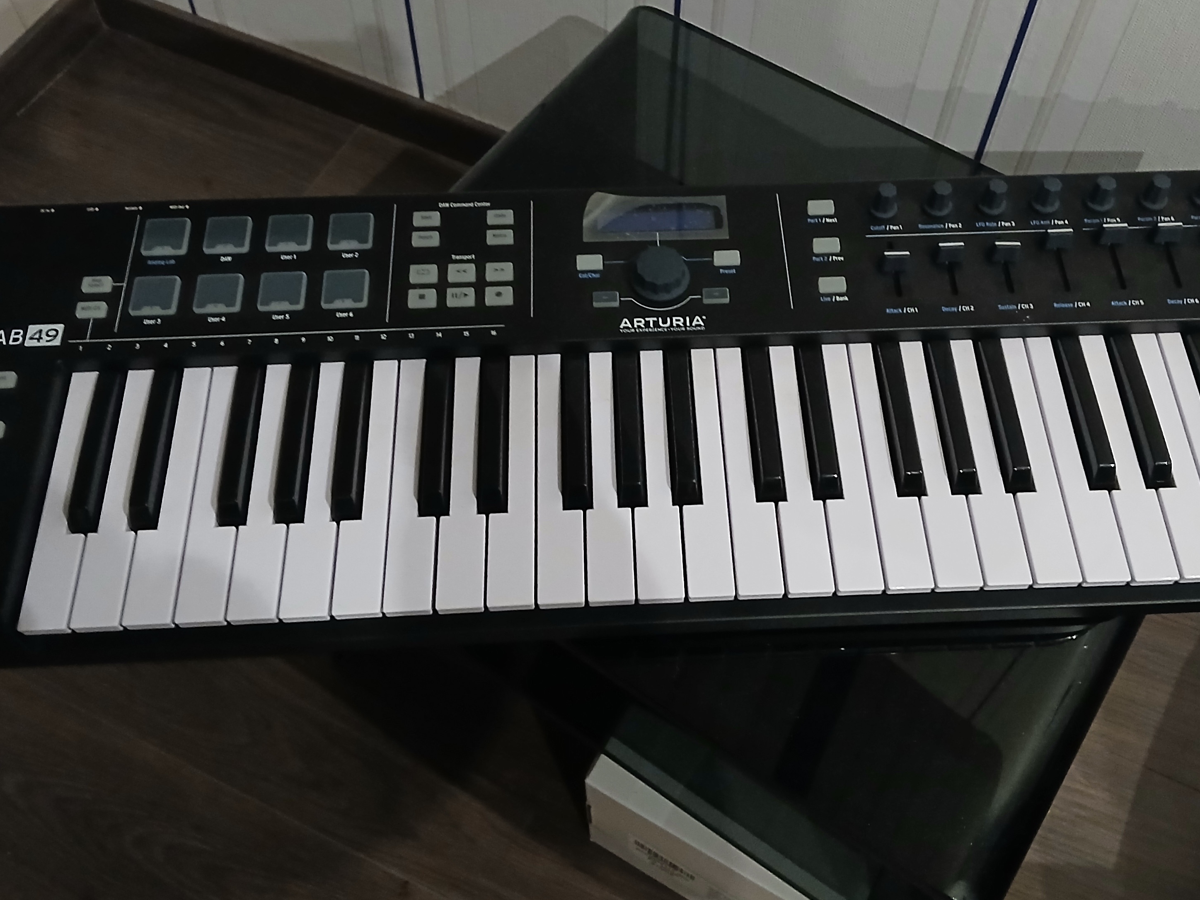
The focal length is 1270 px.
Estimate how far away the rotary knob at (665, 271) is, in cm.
66.4
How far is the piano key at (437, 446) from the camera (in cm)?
63.2
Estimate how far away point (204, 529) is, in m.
0.62
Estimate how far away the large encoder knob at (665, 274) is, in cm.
66.4
